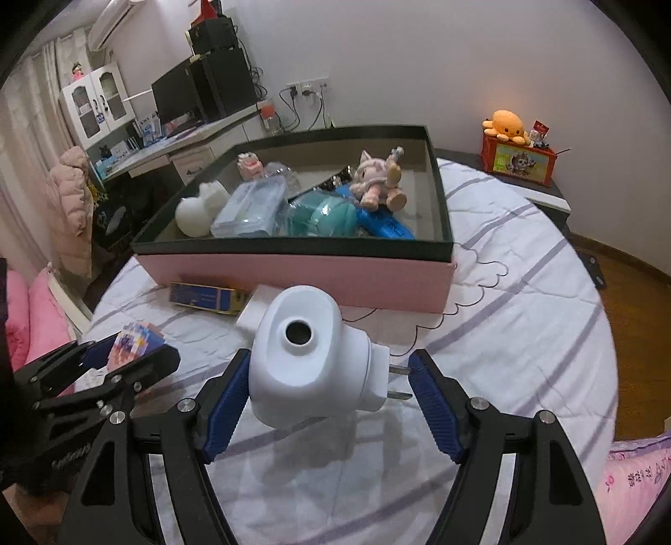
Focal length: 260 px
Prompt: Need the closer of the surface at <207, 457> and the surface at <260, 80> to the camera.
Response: The surface at <207, 457>.

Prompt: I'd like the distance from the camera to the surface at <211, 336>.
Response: 18.2 centimeters.

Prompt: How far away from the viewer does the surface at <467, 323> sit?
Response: 15.0 centimeters.

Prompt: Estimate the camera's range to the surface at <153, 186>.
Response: 157.4 centimeters.

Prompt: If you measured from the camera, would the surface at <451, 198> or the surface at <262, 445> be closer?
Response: The surface at <262, 445>.

